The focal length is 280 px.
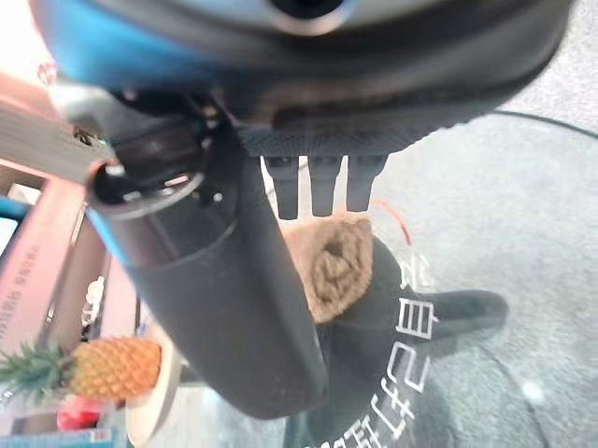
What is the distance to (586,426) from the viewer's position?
32.6 centimetres

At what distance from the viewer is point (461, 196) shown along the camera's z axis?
1.719 feet

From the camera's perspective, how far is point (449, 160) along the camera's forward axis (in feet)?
1.841

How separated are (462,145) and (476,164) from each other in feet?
0.180

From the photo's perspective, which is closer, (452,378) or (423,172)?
(452,378)

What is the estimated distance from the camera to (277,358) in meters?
0.069

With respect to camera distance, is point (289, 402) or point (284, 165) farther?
point (284, 165)

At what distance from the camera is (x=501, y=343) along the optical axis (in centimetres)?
42.1

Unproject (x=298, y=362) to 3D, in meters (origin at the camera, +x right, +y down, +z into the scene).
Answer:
(0.000, 0.033, 0.071)

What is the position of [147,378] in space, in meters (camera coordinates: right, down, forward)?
(-0.221, 0.211, 0.410)

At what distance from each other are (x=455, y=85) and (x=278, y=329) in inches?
2.37

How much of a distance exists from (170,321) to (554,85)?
64.3 centimetres

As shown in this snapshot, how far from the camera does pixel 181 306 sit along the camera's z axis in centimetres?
6.0

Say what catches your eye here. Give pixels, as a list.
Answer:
- pineapple [79, 369]
- cloth [332, 266]

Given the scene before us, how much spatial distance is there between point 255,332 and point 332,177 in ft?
0.224

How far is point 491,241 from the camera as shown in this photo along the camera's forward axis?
465 mm

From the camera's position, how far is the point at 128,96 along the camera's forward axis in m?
0.050

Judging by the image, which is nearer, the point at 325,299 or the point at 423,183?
the point at 325,299
